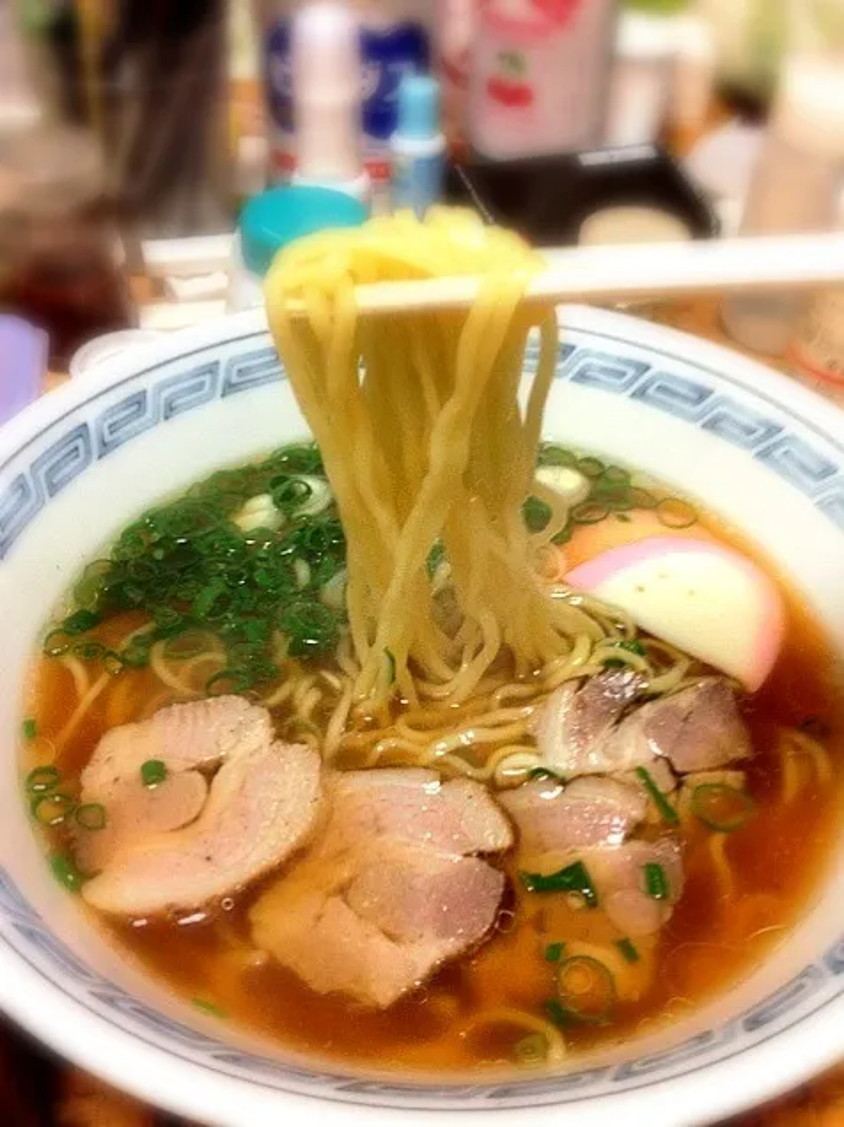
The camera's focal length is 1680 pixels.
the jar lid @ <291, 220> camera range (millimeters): 503
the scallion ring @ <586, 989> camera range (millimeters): 377
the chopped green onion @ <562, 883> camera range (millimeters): 395
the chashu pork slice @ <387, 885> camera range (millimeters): 395
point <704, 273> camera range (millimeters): 365
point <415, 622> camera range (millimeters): 430
